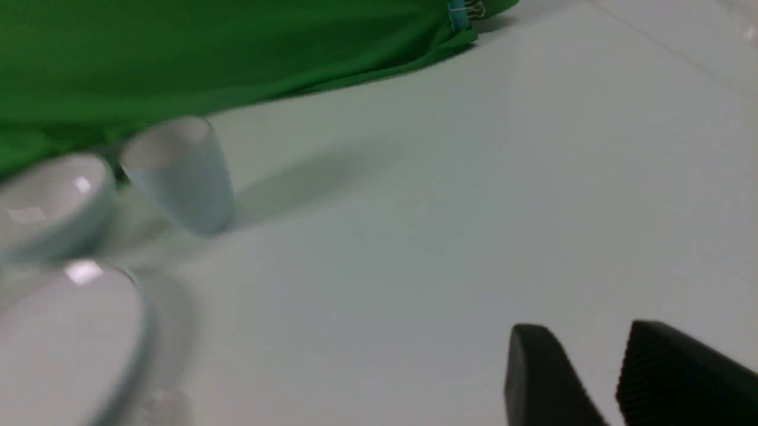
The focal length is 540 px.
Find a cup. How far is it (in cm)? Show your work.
Position in the image: (184, 177)
Opposite edges: (148, 195), (226, 162)
Size in the image = √((226 − 148)² + (195 − 162)²) = 85 px
Real size ≈ 6.4 cm
Distance from the camera = focal length × real size ÷ size in the image = 540 × 6.4 ÷ 85 = 40.7 cm
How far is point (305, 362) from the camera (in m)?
0.338
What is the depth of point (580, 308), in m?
0.290
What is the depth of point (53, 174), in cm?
50.7
